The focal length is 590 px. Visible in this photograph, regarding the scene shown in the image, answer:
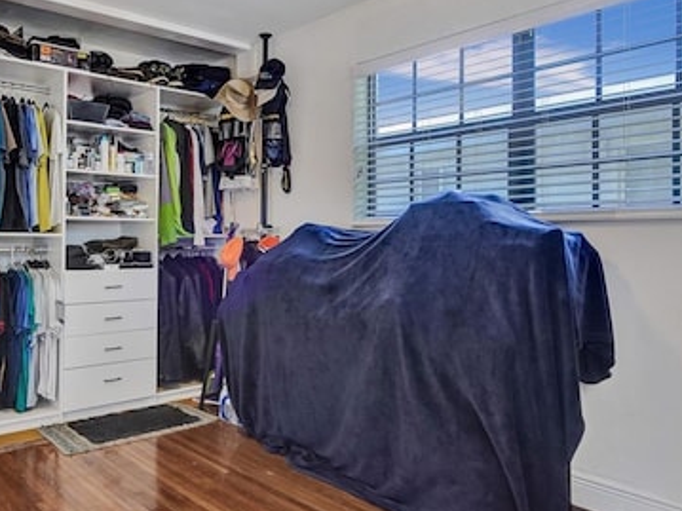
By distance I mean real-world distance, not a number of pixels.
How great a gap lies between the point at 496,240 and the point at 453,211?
245mm

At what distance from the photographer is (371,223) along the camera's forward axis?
3.60 metres

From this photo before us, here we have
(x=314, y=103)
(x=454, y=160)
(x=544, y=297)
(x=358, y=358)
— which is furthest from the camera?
(x=314, y=103)

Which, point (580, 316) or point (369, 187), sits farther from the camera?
point (369, 187)

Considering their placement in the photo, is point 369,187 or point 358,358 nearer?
point 358,358

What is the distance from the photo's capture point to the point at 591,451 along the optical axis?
274 cm

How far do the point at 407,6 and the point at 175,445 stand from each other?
2.73m

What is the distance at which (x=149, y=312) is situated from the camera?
3731mm

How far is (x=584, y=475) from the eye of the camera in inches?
108

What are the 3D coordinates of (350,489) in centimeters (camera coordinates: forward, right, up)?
(267, 3, -102)

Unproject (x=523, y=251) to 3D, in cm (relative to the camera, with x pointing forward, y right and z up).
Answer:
(216, 61, 2)

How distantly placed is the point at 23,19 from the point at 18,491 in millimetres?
2842

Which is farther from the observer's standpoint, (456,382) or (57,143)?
(57,143)

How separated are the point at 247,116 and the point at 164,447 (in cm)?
222

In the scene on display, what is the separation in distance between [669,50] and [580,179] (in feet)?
1.94

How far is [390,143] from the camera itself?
352cm

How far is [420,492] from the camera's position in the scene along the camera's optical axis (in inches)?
93.5

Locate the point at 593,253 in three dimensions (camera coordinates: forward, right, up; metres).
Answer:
(2.33, 0.91, 0.01)

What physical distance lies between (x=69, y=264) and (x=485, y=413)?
8.20 ft

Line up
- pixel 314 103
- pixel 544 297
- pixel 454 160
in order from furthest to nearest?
pixel 314 103 > pixel 454 160 > pixel 544 297

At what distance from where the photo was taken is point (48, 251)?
3.52 meters

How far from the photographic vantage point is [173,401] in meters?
3.89

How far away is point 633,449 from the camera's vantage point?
262 centimetres
